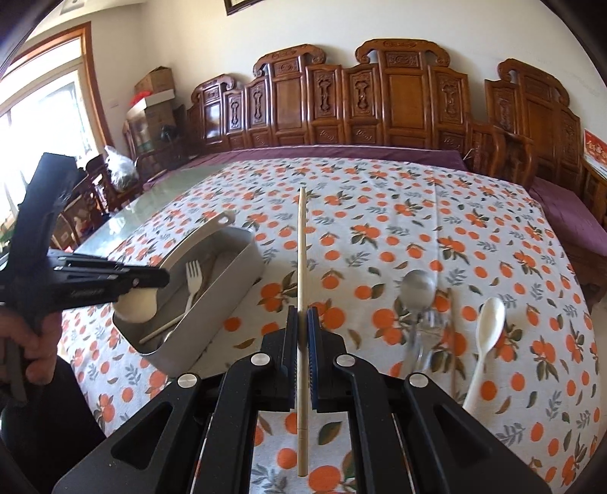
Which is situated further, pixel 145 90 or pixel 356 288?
pixel 145 90

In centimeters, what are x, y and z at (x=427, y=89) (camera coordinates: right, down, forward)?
(64.1, -85.1, 83.6)

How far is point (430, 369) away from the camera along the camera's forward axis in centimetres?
17.6

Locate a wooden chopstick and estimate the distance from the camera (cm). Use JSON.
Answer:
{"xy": [302, 247], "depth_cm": 15.0}

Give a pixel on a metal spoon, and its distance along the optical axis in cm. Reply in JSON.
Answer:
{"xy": [417, 289], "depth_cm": 23.7}

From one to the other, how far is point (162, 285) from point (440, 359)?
27.5cm

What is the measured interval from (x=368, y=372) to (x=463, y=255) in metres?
0.294

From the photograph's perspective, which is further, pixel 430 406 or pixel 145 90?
pixel 145 90

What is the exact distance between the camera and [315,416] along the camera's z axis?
0.543ft

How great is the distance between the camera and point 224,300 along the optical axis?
0.252 meters

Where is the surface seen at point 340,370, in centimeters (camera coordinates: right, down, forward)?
(1.3, 4.0, 7.4)

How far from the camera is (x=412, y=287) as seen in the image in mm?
240

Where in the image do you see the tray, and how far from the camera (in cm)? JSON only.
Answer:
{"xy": [228, 304], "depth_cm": 25.9}

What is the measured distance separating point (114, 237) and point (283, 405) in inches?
29.12

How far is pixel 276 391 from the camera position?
67 millimetres

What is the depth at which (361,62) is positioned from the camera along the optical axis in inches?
36.18

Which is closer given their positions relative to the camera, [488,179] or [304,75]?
[488,179]

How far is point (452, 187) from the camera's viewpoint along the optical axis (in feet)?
1.417

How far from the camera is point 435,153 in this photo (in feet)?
2.969

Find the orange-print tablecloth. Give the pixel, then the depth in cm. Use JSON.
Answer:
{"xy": [379, 213], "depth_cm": 38.6}

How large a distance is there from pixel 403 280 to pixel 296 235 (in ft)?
0.611

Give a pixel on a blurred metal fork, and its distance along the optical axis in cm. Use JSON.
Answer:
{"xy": [421, 334], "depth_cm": 20.6}
